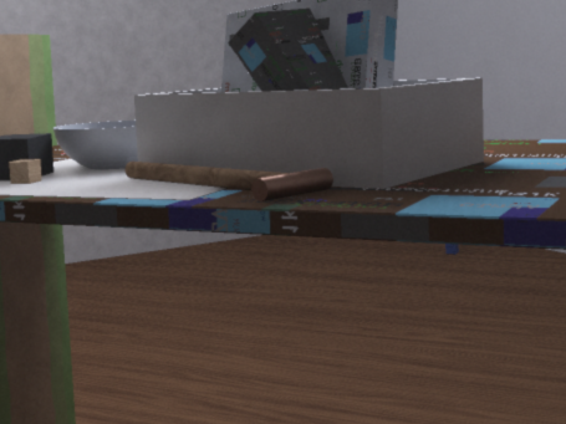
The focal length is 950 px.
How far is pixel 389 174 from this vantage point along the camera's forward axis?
1.160 meters

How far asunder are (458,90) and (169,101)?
397mm

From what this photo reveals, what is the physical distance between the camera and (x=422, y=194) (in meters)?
1.096

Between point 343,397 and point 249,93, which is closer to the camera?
point 249,93

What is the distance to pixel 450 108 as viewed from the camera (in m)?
1.292

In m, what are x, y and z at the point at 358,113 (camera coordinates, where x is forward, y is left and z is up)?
(1.152, -0.091, 0.119)

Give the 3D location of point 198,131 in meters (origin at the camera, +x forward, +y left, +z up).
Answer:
(1.296, 0.116, 0.111)

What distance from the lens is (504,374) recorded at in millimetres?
2874

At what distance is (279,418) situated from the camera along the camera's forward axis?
2573 millimetres

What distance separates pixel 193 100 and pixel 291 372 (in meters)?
1.777

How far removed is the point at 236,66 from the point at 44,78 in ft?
2.610

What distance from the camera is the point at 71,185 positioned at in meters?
1.302

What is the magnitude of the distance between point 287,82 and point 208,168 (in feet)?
0.511

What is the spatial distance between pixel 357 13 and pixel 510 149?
39.6 centimetres

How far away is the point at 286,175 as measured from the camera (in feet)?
3.628

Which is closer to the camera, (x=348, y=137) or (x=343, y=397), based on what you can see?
(x=348, y=137)

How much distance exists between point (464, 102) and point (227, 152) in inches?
13.29

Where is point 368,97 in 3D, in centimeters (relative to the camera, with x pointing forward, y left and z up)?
(114.1, -10.3, 13.7)

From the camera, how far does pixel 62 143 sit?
147.6cm

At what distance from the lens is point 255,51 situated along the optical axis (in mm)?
1265

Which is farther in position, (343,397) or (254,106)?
(343,397)
